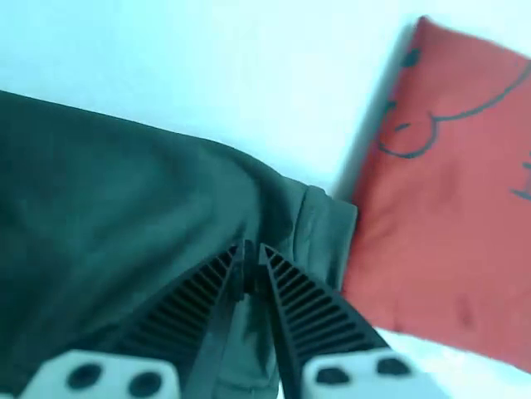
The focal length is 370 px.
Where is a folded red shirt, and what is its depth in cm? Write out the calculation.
Position in the image: (465, 199)
Edges: (437, 26), (437, 342)
Apparent size = 342 - 26 = 316 px
Actual size ~ 15.1 cm
Depth = focal length * actual size / apparent size = 370 * 15.1 / 316 = 17.7 cm
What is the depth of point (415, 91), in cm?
17.2
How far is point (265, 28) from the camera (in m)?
0.177
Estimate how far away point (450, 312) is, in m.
0.184
